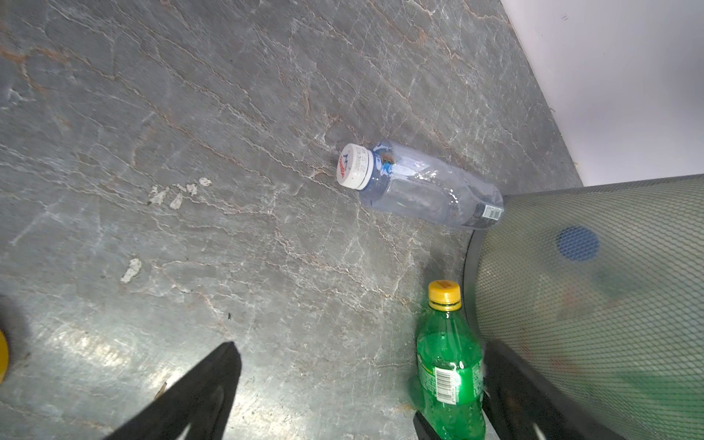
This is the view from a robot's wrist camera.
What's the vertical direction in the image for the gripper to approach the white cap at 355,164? Up
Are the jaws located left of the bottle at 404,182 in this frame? Yes
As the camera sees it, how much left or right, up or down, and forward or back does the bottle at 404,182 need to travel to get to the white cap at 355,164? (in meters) Left: 0.038 m; up: 0.012 m; back: 0.010 m
